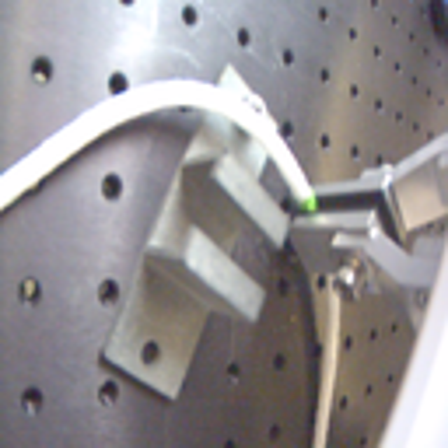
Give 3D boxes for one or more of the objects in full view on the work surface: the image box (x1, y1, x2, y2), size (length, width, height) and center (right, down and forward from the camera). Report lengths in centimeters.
- metal bracket: [105, 116, 290, 399], [7.6, 2.9, 2.9], [-0.4, 0.6, 11.5] cm

